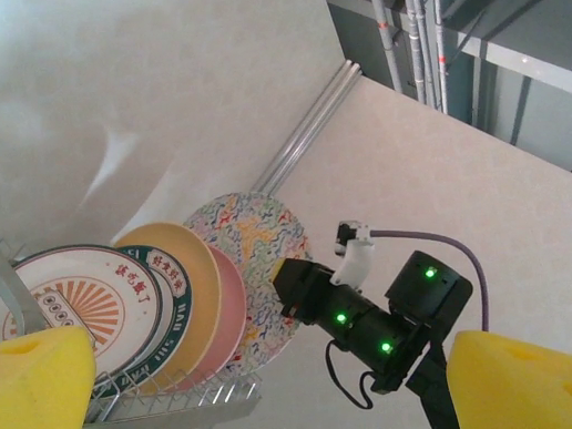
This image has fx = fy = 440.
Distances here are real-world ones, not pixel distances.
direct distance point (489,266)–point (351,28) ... 3332 mm
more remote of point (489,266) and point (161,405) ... point (489,266)
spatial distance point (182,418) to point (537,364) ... 428 mm
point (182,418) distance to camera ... 434 mm
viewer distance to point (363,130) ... 882 mm
